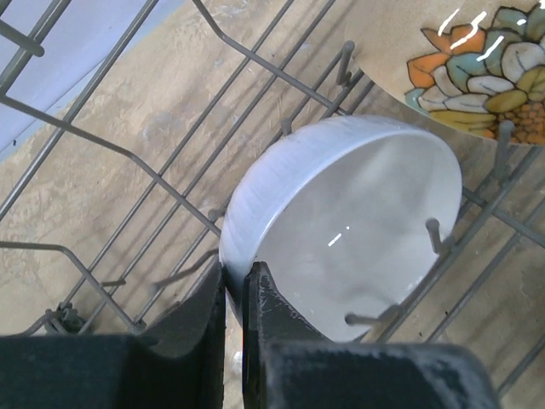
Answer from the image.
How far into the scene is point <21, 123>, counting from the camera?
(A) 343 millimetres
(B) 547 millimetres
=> (A) 343 millimetres
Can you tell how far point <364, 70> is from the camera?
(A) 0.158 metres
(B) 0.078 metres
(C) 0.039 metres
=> (A) 0.158 metres
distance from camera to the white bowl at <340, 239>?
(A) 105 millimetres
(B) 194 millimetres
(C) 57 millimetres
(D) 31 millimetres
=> (B) 194 millimetres
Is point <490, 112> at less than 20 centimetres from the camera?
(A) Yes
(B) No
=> (A) Yes
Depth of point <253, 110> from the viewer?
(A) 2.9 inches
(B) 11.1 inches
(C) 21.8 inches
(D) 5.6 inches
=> (B) 11.1 inches
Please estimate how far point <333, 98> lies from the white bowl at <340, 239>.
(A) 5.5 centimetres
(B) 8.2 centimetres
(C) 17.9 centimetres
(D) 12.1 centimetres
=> (D) 12.1 centimetres
